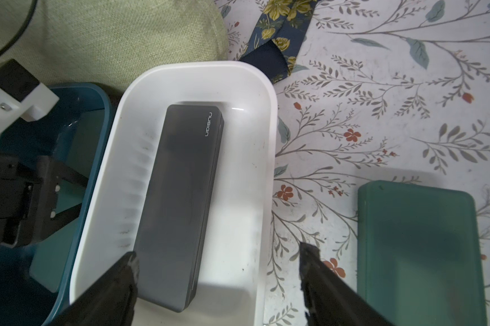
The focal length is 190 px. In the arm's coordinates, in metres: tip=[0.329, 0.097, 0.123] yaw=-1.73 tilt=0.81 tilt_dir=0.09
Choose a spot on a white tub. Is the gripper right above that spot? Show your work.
White tub: at (199, 76)
Where the gripper would land: (245, 243)
Error right in the picture ≈ -0.036 m
Error up in the picture ≈ 0.156 m
Picture right, in the arm's axes = (cos(yaw), sin(yaw)) = (cos(-1.73), sin(-1.73)) = (-0.159, -0.987)
Picture up, in the arm's axes = (-sin(yaw), cos(yaw)) = (0.987, -0.159)
Move = error right × picture right + error up × picture up = -0.036 × (-0.159, -0.987) + 0.156 × (0.987, -0.159) = (0.160, 0.011) m
Target = tip + move = (0.329, 0.097) + (0.160, 0.011) = (0.489, 0.108) m
Length of the move = √(0.160² + 0.011²) = 0.160 m
Lined up (within 0.02 m)? 0.160 ≥ 0.02, so no
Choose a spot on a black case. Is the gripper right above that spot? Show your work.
Black case: at (181, 195)
Where the gripper would land: (245, 243)
Error right in the picture ≈ -0.064 m
Error up in the picture ≈ 0.043 m
Picture right, in the arm's axes = (cos(yaw), sin(yaw)) = (cos(-1.73), sin(-1.73)) = (-0.159, -0.987)
Picture up, in the arm's axes = (-sin(yaw), cos(yaw)) = (0.987, -0.159)
Move = error right × picture right + error up × picture up = -0.064 × (-0.159, -0.987) + 0.043 × (0.987, -0.159) = (0.053, 0.056) m
Target = tip + move = (0.329, 0.097) + (0.053, 0.056) = (0.382, 0.153) m
Length of the move = √(0.053² + 0.056²) = 0.077 m
Lined up (within 0.02 m)? 0.077 ≥ 0.02, so no
